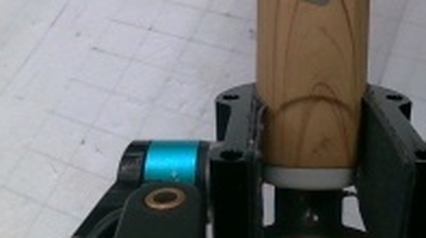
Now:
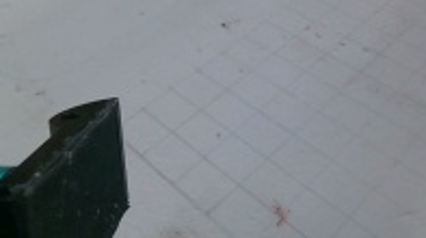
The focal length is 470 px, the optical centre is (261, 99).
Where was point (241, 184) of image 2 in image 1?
out of view
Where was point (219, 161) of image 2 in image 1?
out of view
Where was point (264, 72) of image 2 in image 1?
out of view
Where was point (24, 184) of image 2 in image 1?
on the gripper
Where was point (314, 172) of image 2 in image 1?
out of view
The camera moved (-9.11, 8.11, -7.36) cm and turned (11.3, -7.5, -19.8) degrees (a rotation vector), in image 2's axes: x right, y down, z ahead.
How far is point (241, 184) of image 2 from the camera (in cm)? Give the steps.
Same point in image 1: out of view, so can't triangulate
Estimated depth ≈ 21.3 cm
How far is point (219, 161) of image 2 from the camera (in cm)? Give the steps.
Same point in image 1: out of view, so can't triangulate
Estimated depth ≈ 22.3 cm
